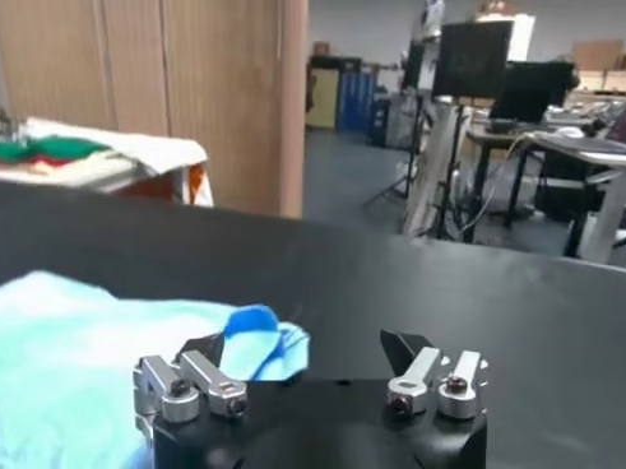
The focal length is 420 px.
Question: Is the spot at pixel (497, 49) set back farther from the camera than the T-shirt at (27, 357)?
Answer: yes

